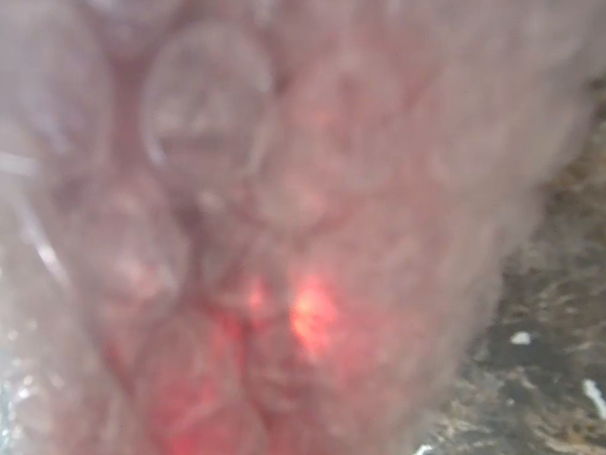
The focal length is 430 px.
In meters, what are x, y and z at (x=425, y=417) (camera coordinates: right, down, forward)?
(0.028, 0.043, 0.110)

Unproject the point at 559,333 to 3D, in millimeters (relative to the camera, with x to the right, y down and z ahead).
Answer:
(50, 21, 101)

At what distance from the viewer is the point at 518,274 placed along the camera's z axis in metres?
0.096

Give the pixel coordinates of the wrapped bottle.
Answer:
(208, 384)

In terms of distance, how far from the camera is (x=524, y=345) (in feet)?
0.335

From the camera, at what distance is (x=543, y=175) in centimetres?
8.9

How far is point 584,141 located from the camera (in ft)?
0.288

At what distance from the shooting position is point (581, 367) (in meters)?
0.103

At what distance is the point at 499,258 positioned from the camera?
3.74 inches

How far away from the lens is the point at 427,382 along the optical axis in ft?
0.344

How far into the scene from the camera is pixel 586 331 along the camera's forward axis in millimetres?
100
